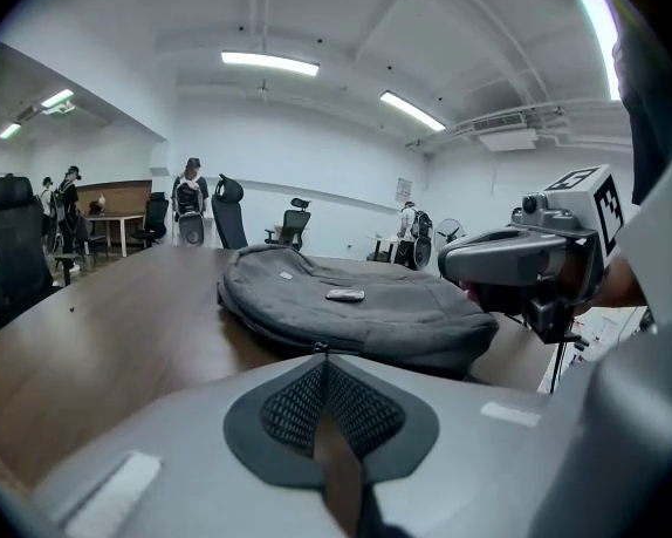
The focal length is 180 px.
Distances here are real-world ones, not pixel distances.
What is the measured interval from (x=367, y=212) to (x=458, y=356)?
3.84m

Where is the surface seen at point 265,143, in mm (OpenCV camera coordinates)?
(-1212, -2211, 2580)

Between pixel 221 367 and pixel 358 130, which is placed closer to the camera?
pixel 221 367

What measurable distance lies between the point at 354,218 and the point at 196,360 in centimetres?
374.9

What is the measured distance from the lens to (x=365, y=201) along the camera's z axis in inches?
141.66

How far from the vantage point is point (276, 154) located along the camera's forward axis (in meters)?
2.72

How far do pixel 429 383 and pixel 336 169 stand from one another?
3683mm

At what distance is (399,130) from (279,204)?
9.660 ft

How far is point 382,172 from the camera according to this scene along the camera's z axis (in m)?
3.49

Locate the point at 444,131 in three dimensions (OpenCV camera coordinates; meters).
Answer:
(2.098, -2.598, 2.603)

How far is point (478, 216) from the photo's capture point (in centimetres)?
272.9

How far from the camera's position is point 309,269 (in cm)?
44.8

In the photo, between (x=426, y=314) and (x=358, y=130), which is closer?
(x=426, y=314)

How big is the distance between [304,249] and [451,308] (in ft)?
11.31

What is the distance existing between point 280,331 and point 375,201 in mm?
3919

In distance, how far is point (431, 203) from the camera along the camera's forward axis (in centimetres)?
374.7

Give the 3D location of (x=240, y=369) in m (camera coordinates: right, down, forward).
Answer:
(-0.104, 0.112, 0.163)

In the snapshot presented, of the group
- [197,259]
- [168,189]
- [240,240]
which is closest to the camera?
[197,259]

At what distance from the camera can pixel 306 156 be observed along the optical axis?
9.520 feet

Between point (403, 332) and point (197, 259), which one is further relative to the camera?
point (197, 259)

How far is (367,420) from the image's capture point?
0.218 ft

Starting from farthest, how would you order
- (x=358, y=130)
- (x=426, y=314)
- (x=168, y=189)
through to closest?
(x=358, y=130), (x=168, y=189), (x=426, y=314)

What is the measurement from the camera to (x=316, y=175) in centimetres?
309.1
